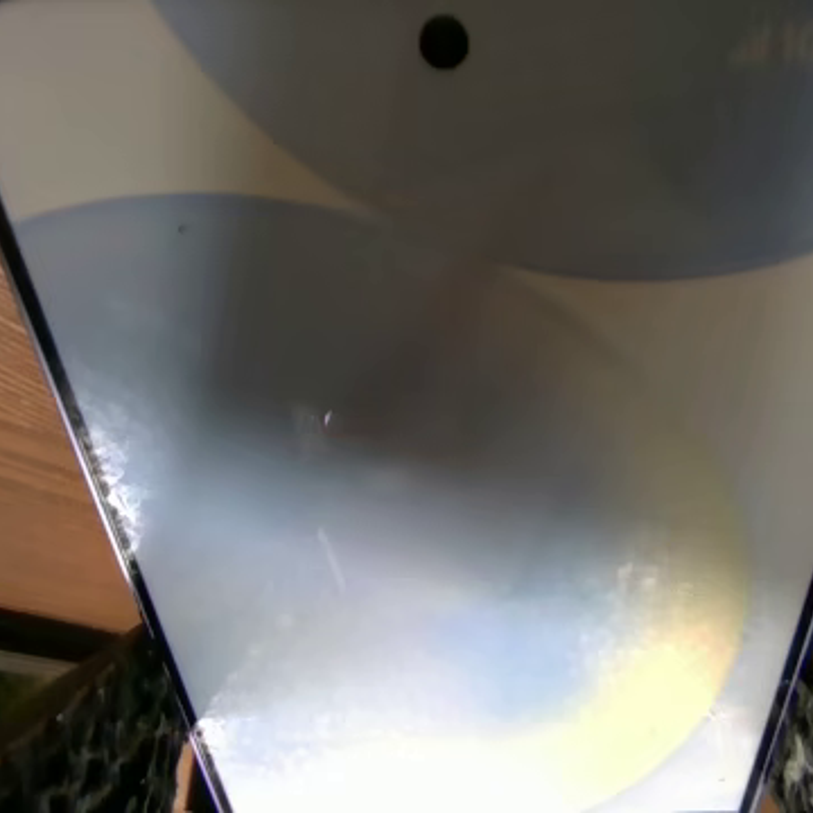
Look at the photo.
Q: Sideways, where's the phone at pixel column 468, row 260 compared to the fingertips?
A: left: 0.1 centimeters
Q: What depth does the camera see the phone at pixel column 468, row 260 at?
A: approximately 6.0 centimeters
